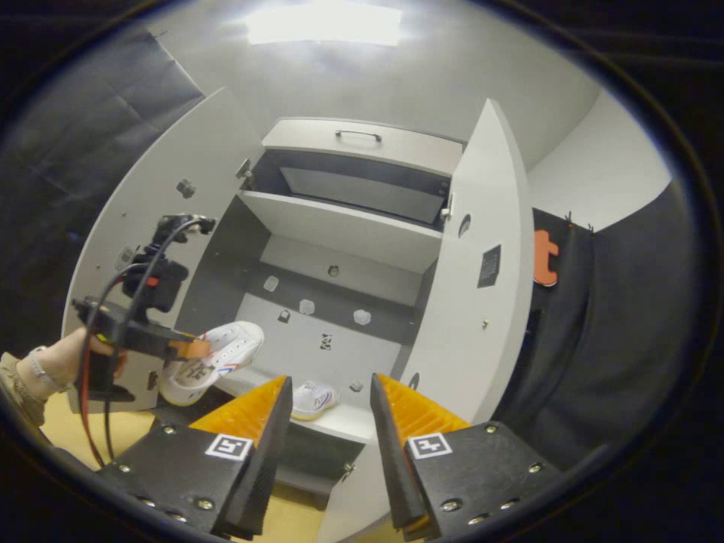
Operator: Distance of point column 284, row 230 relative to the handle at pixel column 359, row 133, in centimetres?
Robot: Best guess: 38.2 cm.
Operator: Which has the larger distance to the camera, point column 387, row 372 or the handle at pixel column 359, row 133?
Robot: Point column 387, row 372 is further away.
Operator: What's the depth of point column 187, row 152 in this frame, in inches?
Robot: I'd estimate 11.7 in.
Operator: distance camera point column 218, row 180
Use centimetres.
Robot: Roughly 41.2 cm.
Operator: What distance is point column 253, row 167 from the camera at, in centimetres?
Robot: 50.7 cm from the camera.
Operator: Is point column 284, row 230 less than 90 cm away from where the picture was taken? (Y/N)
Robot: Y
